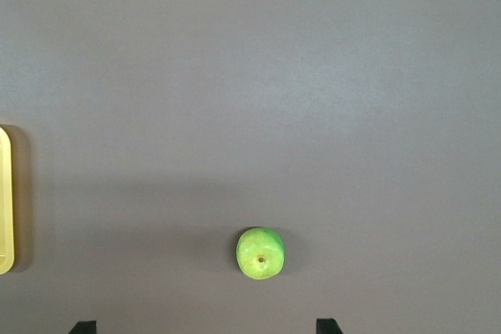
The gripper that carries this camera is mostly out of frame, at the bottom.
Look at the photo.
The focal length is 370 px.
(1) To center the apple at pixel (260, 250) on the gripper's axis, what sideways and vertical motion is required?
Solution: 6.0 centimeters right / 7.8 centimeters down
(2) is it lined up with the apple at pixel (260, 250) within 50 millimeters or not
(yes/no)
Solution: No
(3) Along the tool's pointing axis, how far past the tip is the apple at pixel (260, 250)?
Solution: 40.5 centimeters
